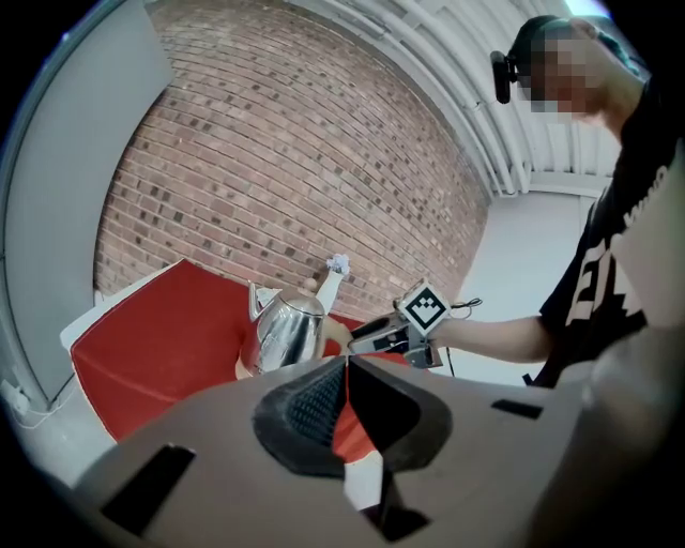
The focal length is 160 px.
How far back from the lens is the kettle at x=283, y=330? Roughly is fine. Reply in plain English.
I'd estimate 27cm.
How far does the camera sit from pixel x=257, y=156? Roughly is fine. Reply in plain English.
59cm or so.
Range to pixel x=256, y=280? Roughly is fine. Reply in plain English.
Looks like 73cm.
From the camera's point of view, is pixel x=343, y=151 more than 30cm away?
yes
